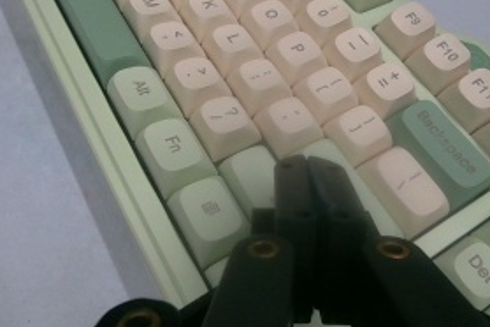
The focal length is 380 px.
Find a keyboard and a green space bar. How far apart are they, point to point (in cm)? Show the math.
Keyboard: at (232, 69), depth ≈ 13.2 cm
Green space bar: at (104, 34), depth ≈ 13.0 cm
Gap in the image plane ≈ 4.5 cm
Depth gap = 13.2 − 13.0 = 0.2 cm
Distance = √(gap in the image plane² + depth gap²) = √(4.5² + 0.2²) = 4.5 cm
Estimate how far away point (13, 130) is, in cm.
13.7
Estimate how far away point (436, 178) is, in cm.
11.9
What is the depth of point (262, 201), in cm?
9.8
